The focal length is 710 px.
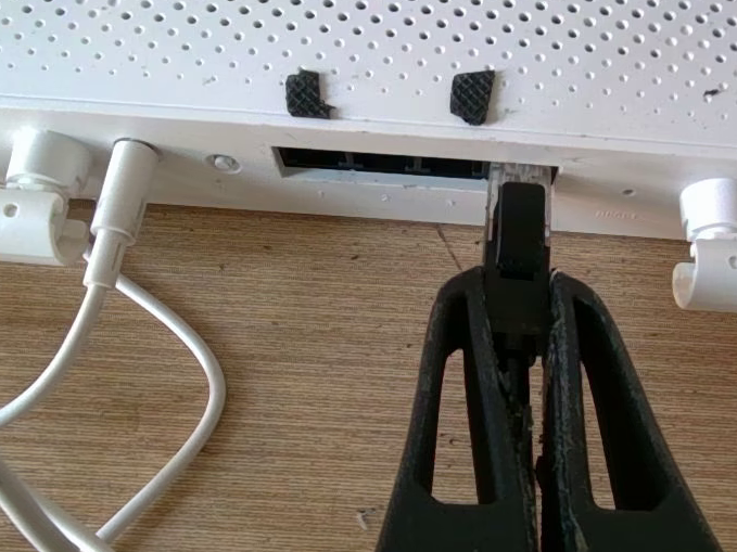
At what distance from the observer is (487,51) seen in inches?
5.31

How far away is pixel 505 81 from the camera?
0.13m

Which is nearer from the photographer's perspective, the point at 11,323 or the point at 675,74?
the point at 675,74

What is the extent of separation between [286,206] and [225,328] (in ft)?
0.10

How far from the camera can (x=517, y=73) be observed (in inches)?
5.23

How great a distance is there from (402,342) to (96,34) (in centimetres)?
8.4

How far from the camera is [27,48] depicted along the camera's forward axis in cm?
14.3

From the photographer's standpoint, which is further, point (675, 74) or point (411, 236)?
point (411, 236)

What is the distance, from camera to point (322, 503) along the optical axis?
139 millimetres

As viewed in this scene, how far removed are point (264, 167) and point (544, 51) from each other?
0.06 meters

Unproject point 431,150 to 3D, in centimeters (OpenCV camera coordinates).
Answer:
(1.2, -2.4, 13.5)

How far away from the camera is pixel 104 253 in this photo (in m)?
0.14

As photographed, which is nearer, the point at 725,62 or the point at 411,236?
the point at 725,62

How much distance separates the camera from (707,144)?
0.12 m

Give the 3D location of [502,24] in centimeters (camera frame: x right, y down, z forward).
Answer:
(2.6, -4.8, 13.7)

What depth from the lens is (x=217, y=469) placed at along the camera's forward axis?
0.14 m

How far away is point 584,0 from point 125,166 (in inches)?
3.73

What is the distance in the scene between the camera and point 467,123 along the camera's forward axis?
0.427 ft

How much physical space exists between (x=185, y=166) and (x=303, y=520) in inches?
2.97

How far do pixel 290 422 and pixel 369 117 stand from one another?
0.206ft

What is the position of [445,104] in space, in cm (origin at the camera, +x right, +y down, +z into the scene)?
(1.5, -3.2, 13.2)
